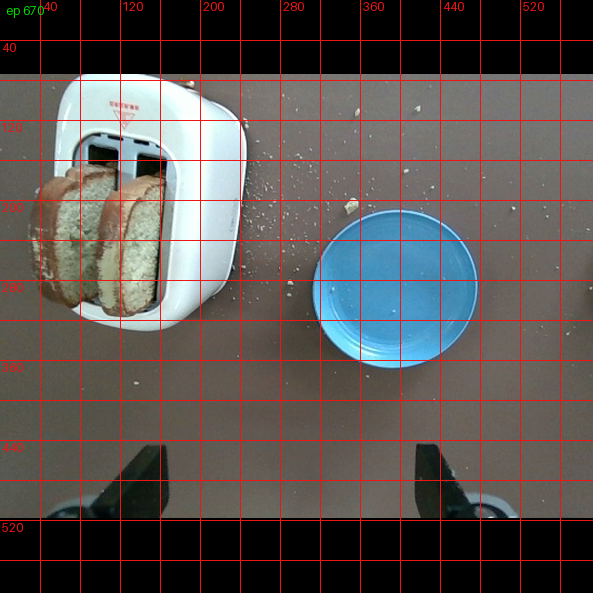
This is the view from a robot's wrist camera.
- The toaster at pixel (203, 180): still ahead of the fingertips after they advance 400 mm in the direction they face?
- no
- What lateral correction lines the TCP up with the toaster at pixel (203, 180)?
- left: 89 mm
